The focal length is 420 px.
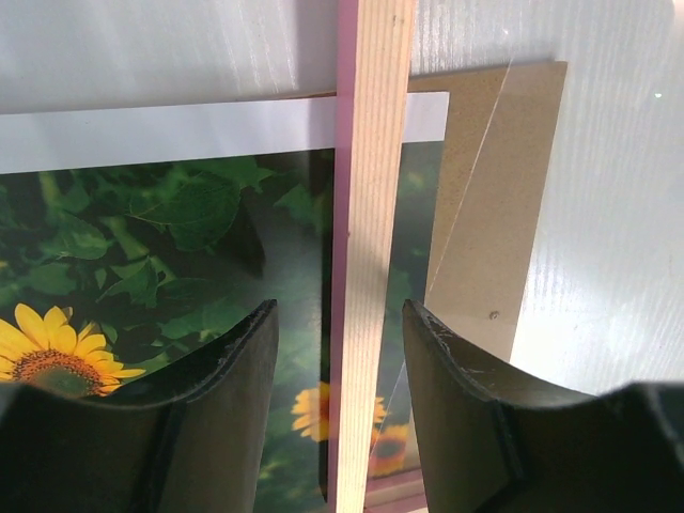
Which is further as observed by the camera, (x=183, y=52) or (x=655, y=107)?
(x=655, y=107)

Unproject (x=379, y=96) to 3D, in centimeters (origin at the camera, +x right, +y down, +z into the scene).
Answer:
(1.0, -4.8, 12.3)

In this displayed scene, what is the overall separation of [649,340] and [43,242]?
29.7 centimetres

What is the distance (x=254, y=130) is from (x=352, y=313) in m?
0.076

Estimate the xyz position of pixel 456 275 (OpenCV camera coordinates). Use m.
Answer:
(0.047, 0.006, 0.176)

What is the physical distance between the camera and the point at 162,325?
5.95 inches

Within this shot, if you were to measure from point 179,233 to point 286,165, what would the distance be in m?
0.041

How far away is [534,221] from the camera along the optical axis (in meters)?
0.174

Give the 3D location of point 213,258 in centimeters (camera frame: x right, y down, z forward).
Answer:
(-4.5, -0.1, 14.3)

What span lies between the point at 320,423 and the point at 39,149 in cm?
16.1

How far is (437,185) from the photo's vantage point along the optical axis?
151mm

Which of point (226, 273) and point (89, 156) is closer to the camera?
point (89, 156)

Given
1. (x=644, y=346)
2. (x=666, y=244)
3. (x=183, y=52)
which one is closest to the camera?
(x=183, y=52)

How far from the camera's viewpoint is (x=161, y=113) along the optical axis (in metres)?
0.116

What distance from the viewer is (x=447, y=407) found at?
0.284 ft

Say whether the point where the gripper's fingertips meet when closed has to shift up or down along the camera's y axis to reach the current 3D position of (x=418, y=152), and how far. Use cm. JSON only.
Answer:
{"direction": "up", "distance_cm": 5.4}

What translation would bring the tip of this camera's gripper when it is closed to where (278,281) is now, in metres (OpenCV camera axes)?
(-0.023, -0.010, 0.005)

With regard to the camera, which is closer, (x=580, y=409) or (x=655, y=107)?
(x=580, y=409)

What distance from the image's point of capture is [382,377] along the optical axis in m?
0.195

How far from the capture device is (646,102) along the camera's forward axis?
158mm

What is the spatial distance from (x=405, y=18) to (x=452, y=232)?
7.9 cm

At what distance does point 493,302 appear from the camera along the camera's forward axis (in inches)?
7.50

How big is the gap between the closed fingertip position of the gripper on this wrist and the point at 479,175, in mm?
71

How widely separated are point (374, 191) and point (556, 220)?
0.296 ft

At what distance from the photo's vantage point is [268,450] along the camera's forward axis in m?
0.205

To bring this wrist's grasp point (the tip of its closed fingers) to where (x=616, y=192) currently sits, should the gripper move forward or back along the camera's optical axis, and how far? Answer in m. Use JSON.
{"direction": "forward", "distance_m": 0.028}

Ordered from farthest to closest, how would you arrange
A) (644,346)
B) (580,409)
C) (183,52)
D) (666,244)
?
(644,346), (666,244), (183,52), (580,409)
